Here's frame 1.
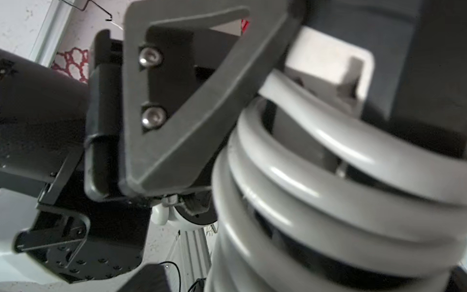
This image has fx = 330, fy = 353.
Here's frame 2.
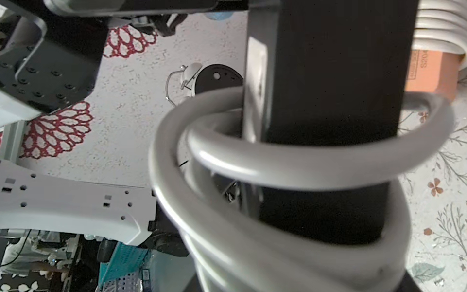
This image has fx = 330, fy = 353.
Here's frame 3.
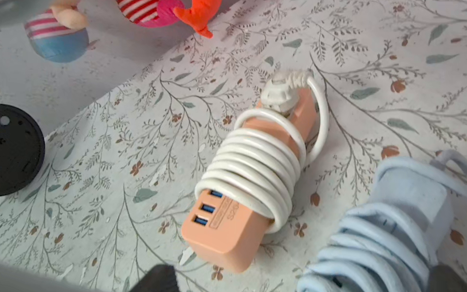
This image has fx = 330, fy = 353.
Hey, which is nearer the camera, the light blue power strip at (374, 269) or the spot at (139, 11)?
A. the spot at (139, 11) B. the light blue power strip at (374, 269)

B

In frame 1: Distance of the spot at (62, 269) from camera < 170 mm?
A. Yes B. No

B

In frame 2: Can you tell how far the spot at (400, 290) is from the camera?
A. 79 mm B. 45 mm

A

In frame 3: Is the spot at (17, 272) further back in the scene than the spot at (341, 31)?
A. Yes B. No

B

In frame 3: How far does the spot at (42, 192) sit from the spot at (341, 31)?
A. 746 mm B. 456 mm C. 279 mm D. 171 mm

B

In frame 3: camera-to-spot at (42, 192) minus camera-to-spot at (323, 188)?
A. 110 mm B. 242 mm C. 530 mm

B

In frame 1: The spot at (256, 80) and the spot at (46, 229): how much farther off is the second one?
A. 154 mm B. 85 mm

A

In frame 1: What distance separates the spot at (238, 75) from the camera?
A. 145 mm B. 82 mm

B

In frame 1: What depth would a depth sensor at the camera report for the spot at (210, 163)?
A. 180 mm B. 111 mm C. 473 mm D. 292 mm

B

